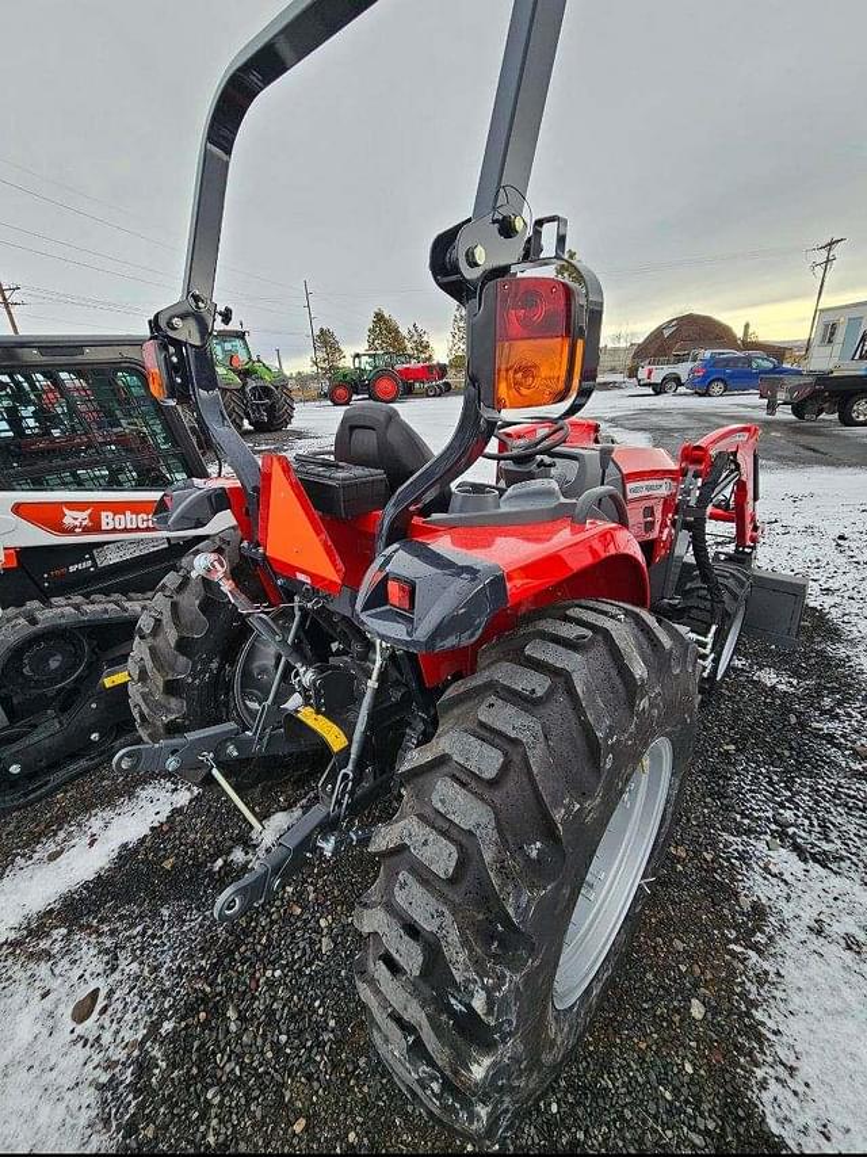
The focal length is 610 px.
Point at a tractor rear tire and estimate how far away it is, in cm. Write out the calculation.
Position in the image: (522, 858)
Edge pixels: (428, 1110), (619, 606)
Apparent size = sqrt((619 - 428)^2 + (1110 - 606)^2) = 539 px
Actual size: about 106.1 cm
Depth = focal length * actual size / apparent size = 610 * 106.1 / 539 = 120.1 cm
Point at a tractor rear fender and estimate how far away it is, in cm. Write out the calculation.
Position in the image: (489, 584)
Edge pixels: (356, 614), (641, 552)
Apparent size = sqrt((641 - 356)^2 + (614 - 552)^2) = 292 px
Actual size: about 61.3 cm
Depth = focal length * actual size / apparent size = 610 * 61.3 / 292 = 128.1 cm
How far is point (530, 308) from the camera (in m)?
1.046
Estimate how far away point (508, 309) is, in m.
1.055
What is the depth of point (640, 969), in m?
1.736
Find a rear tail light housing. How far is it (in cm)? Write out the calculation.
Position in the image: (529, 343)
Edge pixels: (519, 408), (537, 278)
Apparent size = sqrt((537 - 519)^2 + (408 - 278)^2) = 131 px
Actual size: about 22.7 cm
Depth = focal length * actual size / apparent size = 610 * 22.7 / 131 = 105.7 cm
